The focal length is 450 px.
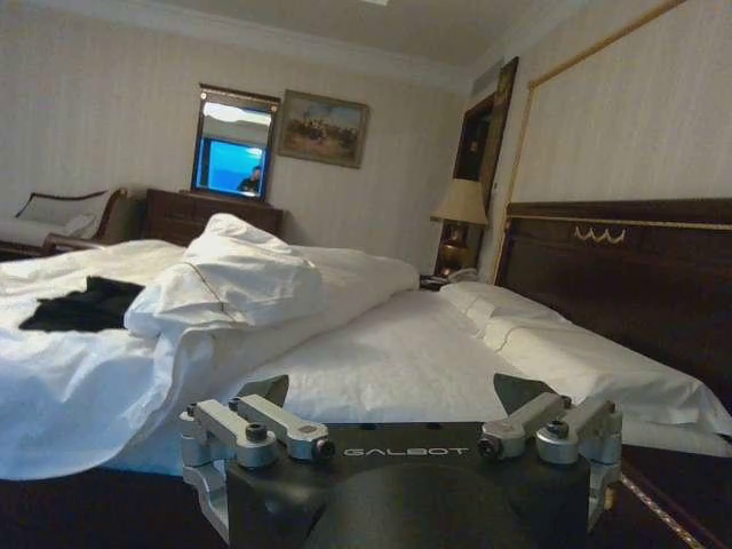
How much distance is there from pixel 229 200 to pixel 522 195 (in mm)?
2456

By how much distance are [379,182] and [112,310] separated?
358.8 centimetres

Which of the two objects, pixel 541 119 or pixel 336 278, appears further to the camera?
pixel 541 119

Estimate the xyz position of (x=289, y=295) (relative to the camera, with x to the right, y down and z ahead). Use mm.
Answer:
(-207, 43, 1193)

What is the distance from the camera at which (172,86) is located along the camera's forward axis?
163.05 inches

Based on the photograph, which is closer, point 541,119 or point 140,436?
point 140,436

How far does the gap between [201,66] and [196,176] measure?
3.289 feet

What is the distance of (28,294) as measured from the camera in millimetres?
1213

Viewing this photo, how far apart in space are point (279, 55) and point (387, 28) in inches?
42.83

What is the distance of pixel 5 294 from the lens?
46.39 inches

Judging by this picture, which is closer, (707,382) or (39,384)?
(39,384)

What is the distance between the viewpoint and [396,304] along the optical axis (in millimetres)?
2172

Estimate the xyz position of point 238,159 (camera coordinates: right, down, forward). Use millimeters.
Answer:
(-1232, -1136, 4273)

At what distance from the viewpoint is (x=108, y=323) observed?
1.057 m

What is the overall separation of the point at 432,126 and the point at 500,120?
1.173m

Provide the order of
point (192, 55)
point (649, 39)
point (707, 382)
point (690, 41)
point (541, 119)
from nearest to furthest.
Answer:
point (707, 382), point (690, 41), point (649, 39), point (541, 119), point (192, 55)

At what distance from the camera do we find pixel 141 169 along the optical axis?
4223 mm

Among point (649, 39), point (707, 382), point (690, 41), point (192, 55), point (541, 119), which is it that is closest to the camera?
point (707, 382)

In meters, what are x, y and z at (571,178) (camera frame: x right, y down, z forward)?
(1.028, -0.508, 2.277)

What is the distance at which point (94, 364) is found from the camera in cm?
88.0

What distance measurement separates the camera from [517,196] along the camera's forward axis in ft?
9.521

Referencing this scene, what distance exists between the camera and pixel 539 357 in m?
1.360

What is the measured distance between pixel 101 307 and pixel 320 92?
3.677 m
